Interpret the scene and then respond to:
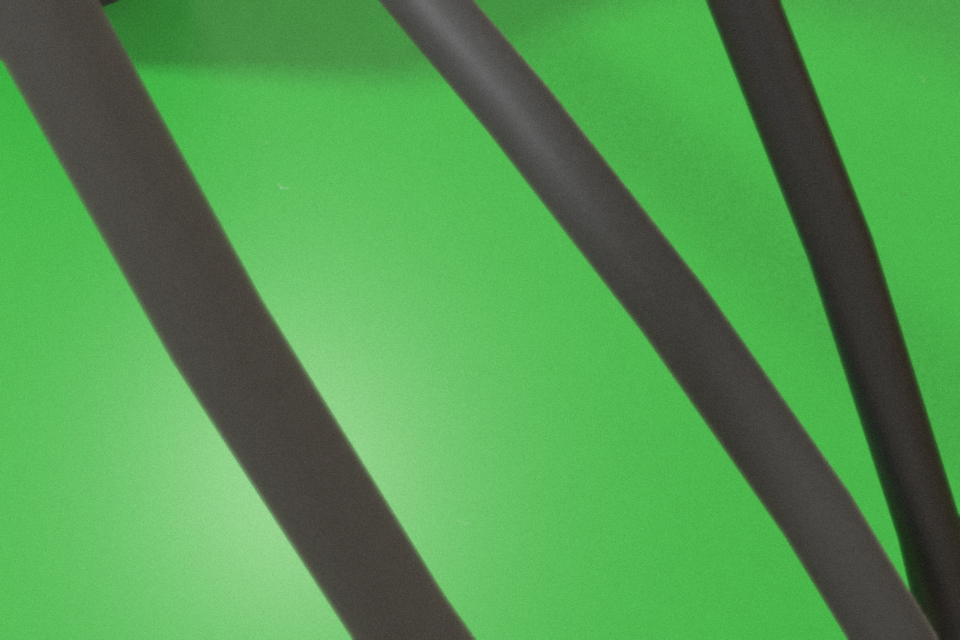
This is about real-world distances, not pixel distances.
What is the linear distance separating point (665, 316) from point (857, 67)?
40.5 centimetres

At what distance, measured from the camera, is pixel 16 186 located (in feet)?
1.978

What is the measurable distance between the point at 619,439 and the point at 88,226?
156 millimetres

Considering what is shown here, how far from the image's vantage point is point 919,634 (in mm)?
236

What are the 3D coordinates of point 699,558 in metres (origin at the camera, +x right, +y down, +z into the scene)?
(0.053, 0.057, 0.531)

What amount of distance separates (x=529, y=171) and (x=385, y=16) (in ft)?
1.324

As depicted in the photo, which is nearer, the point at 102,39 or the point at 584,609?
the point at 102,39

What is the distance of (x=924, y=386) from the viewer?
1.838 ft

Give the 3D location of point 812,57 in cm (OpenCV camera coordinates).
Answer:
(9.4, -7.4, 62.9)

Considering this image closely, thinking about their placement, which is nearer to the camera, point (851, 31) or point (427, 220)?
point (427, 220)

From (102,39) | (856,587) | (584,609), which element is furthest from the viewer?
(584,609)

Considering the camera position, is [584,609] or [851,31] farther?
[851,31]

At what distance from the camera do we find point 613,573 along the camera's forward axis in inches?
20.81

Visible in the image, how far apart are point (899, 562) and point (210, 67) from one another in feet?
0.789

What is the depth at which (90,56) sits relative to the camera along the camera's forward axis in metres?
0.192

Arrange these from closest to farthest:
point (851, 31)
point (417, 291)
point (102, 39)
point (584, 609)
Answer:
point (102, 39)
point (584, 609)
point (417, 291)
point (851, 31)

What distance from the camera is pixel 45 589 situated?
52.7cm

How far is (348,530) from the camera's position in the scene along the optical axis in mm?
209

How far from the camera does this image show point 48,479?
1.791 feet

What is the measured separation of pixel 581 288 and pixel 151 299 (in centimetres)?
38.5

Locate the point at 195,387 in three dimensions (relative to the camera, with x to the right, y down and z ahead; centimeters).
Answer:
(-2.6, 0.6, 20.3)

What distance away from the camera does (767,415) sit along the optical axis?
236mm
